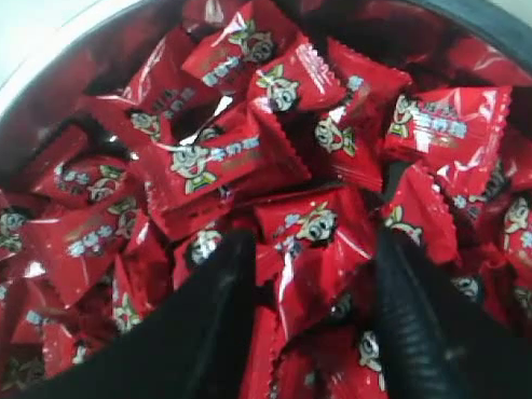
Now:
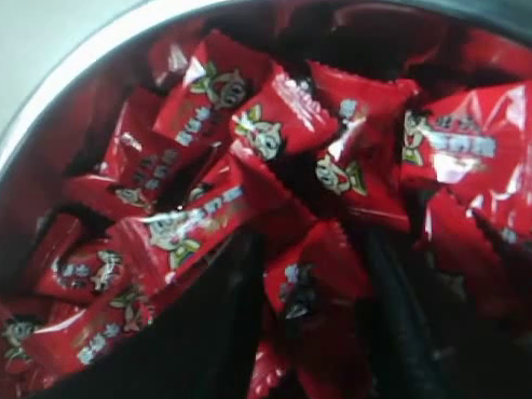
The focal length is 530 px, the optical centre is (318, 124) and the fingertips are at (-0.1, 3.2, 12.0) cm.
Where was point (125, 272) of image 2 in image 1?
[126, 187]
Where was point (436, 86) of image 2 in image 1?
[421, 84]
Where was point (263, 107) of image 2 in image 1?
[285, 67]
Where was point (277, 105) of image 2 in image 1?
[298, 68]
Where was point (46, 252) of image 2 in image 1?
[48, 158]
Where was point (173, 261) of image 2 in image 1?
[188, 187]
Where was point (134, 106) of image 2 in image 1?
[169, 43]
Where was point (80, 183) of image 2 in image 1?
[102, 101]
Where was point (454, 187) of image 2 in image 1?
[429, 156]
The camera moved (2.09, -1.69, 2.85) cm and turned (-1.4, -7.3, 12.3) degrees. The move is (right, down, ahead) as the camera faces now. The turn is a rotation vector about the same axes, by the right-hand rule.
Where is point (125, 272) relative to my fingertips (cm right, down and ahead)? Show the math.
In image 1: (126, 187)
Lens distortion: small
Corrected for the turn = (126, 187) rotated by (1.4, 7.3, -12.3) degrees = (215, 203)
Parallax in x = 215 − 125 = 90 px
Pixels from centre = 215 − 318 = -103 px
Depth = (focal length × move right − pixels from centre × move ahead) / parallax = (530 × 2.09 − (-103) × 2.85) / 90 = (1107.7 − (-293.55)) / 90 = 1401.25 / 90 = 15.6 cm
Right of the camera = (x − centre x) × depth / focal length = (125 − 318) × 15.6 / 530 = -5.7 cm
Down from the camera = (y − centre y) × depth / focal length = (272 − 124) × 15.6 / 530 = 4.4 cm
Offset = (right, down, depth) − fingertips = (-5.7, 4.4, 15.6) − (-0.1, 3.2, 12.0) = (-5.6, 1.2, 3.6) cm
Would the fingertips close on that exact spot? no
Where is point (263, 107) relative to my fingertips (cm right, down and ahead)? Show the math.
In image 1: (285, 67)
Lens distortion: small
Corrected for the turn = (285, 67) rotated by (1.4, 7.3, -12.3) degrees = (339, 55)
Parallax in x = 339 − 263 = 76 px
Pixels from centre = 339 − 318 = 21 px
Depth = (focal length × move right − pixels from centre × move ahead) / parallax = (530 × 2.09 − 21 × 2.85) / 76 = (1107.7 − 59.85) / 76 = 1047.85 / 76 = 13.8 cm
Right of the camera = (x − centre x) × depth / focal length = (263 − 318) × 13.8 / 530 = -1.4 cm
Down from the camera = (y − centre y) × depth / focal length = (107 − 124) × 13.8 / 530 = -0.4 cm
Offset = (right, down, depth) − fingertips = (-1.4, -0.4, 13.8) − (-0.1, 3.2, 12.0) = (-1.3, -3.6, 1.8) cm
Would the fingertips close on that exact spot? no
